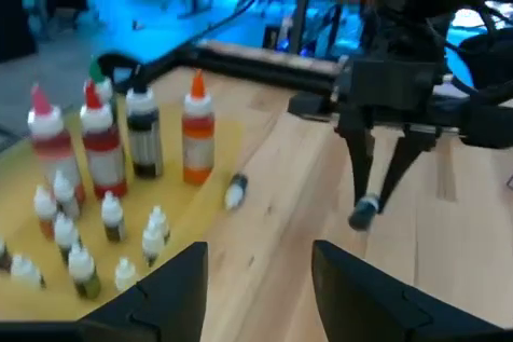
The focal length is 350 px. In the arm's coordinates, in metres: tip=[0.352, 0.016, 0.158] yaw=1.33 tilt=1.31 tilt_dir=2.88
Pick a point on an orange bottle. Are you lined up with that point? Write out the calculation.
Orange bottle: at (198, 109)
Going straight down, the gripper lands: below the image
Offset right in the image ≈ -0.038 m
Offset up in the image ≈ 0.250 m
Image right, in the arm's axes = (cos(yaw), sin(yaw)) = (cos(1.33), sin(1.33)) = (0.238, 0.971)
Image up, in the arm's axes = (-sin(yaw), cos(yaw)) = (-0.971, 0.238)
Move = offset right × image right + offset up × image up = -0.038 × (0.238, 0.971) + 0.250 × (-0.971, 0.238) = (-0.252, 0.023) m
Goal = tip + move = (0.352, 0.016) + (-0.252, 0.023) = (0.100, 0.039) m
Distance to move = √((-0.252)² + 0.023²) = 0.253 m
Lined up (within 0.02 m)? 0.253 ≥ 0.02, so no
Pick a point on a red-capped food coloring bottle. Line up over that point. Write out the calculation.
Red-capped food coloring bottle: at (50, 135)
Going straight down, the gripper lands: below the image
Offset right in the image ≈ -0.164 m
Offset up in the image ≈ 0.204 m
Image right, in the arm's axes = (cos(yaw), sin(yaw)) = (cos(1.33), sin(1.33)) = (0.238, 0.971)
Image up, in the arm's axes = (-sin(yaw), cos(yaw)) = (-0.971, 0.238)
Move = offset right × image right + offset up × image up = -0.164 × (0.238, 0.971) + 0.204 × (-0.971, 0.238) = (-0.237, -0.111) m
Goal = tip + move = (0.352, 0.016) + (-0.237, -0.111) = (0.115, -0.095) m
Distance to move = √((-0.237)² + (-0.111)²) = 0.262 m
Lined up to begin with (within 0.02 m)? 0.262 ≥ 0.02, so no
